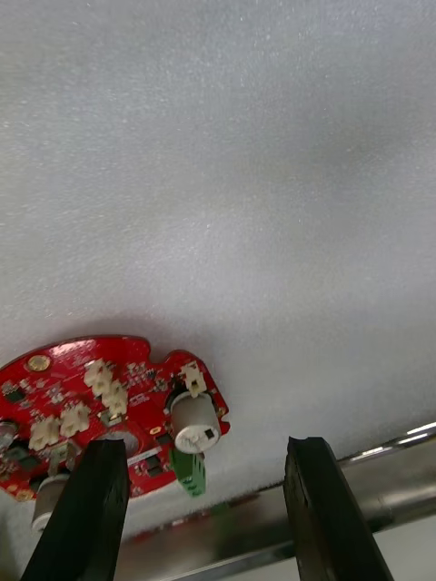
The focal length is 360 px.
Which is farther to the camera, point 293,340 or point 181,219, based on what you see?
point 293,340

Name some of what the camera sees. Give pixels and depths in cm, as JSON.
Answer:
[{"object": "round red circuit board", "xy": [100, 413], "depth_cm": 12.6}]

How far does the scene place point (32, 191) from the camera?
0.106 metres

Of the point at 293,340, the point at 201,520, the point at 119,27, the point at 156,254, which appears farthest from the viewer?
the point at 201,520

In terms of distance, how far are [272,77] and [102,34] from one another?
0.048 meters

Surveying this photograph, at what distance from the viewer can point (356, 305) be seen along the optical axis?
136 mm

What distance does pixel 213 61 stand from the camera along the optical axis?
0.326 feet

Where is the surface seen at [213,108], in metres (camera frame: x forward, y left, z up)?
(0.104, -0.001, 0.051)

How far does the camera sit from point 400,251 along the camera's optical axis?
130 millimetres

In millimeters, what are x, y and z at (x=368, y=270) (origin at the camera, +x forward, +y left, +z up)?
(131, -59, 4)

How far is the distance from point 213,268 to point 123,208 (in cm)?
3.5

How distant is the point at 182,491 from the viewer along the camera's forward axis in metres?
0.163

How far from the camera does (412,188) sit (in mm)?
121

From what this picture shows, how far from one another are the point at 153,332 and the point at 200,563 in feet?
0.331

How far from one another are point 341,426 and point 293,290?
7.4 cm

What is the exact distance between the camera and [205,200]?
0.114 metres

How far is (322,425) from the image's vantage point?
158 millimetres
